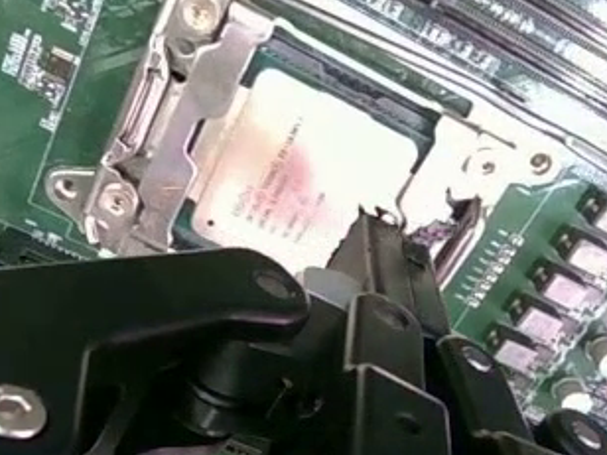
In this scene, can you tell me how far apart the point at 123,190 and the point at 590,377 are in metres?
0.13

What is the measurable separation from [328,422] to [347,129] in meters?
0.09

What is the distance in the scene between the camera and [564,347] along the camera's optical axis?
0.655 feet

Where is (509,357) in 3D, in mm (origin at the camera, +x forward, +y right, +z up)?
(193, 52, -33)

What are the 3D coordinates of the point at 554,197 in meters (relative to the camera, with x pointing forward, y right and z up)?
(0.183, 0.059, 0.007)

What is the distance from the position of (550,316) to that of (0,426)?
0.486ft

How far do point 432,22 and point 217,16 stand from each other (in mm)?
44

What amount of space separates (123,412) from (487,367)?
2.28 inches

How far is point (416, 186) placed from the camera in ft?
0.57

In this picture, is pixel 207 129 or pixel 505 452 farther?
pixel 207 129

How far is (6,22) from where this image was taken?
170 millimetres

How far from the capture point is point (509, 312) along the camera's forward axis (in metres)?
0.20

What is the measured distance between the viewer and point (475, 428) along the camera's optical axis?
103 millimetres

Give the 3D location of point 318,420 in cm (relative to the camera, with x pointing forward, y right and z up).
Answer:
(10.0, 0.2, -2.5)

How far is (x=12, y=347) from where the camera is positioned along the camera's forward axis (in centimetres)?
7.8

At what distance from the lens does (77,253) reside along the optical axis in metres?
0.19

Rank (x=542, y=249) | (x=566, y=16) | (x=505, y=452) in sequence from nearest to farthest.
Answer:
(x=505, y=452), (x=566, y=16), (x=542, y=249)

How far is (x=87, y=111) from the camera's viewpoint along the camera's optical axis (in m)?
0.18

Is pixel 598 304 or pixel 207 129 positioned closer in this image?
pixel 207 129

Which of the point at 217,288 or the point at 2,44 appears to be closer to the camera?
the point at 217,288

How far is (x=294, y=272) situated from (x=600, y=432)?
84 mm

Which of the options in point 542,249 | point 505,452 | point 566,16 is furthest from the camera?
point 542,249

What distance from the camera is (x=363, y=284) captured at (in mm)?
138
